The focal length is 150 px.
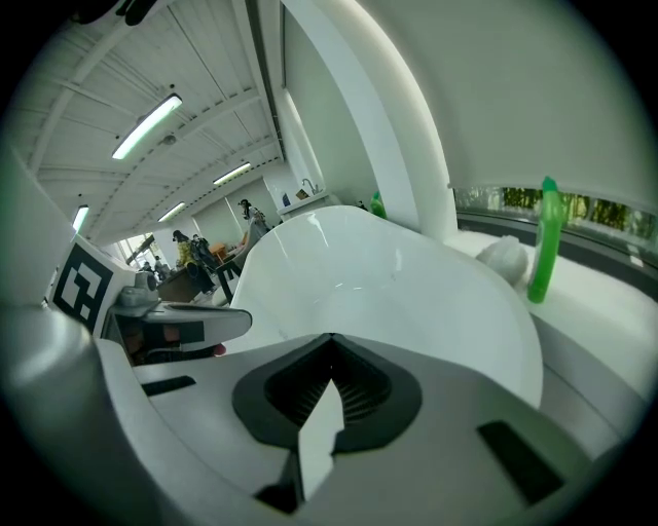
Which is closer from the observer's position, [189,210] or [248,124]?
[248,124]

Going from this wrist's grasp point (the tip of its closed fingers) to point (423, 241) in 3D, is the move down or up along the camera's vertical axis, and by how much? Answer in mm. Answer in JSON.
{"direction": "up", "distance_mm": 98}

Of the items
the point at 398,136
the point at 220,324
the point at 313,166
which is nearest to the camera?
the point at 220,324

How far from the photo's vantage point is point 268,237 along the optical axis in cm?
97.5

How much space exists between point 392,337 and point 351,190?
1153 mm

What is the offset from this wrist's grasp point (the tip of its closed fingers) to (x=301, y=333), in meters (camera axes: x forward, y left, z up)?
(0.614, 0.131, -0.314)

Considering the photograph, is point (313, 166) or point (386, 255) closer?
point (386, 255)

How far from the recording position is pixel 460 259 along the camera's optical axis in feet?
0.843

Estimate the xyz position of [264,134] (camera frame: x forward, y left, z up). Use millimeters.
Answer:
(2842, 1486, 2869)

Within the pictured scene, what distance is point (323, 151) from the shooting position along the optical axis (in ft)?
4.706

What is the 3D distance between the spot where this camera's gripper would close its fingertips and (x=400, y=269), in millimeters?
489

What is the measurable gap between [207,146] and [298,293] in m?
3.525

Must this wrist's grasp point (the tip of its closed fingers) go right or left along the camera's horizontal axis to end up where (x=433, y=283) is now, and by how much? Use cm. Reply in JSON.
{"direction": "right", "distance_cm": 27.5}

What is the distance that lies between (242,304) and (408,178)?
646 mm

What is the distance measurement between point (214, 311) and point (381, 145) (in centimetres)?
60.7

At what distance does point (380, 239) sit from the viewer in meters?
0.613

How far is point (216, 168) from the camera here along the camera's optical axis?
3.164m

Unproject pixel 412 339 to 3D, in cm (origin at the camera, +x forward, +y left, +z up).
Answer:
(49.0, -30.2, -29.2)

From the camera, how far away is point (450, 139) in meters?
0.335

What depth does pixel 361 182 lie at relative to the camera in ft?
3.411

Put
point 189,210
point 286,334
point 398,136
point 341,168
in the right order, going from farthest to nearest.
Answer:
1. point 189,210
2. point 341,168
3. point 286,334
4. point 398,136

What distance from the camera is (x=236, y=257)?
814mm

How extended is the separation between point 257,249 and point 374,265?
664mm

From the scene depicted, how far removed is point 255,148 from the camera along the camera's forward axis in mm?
3115

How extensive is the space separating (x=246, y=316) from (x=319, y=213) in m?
0.974

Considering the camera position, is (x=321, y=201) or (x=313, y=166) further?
(x=313, y=166)

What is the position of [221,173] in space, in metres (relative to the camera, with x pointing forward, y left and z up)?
(3.311, 2.851, 2.275)
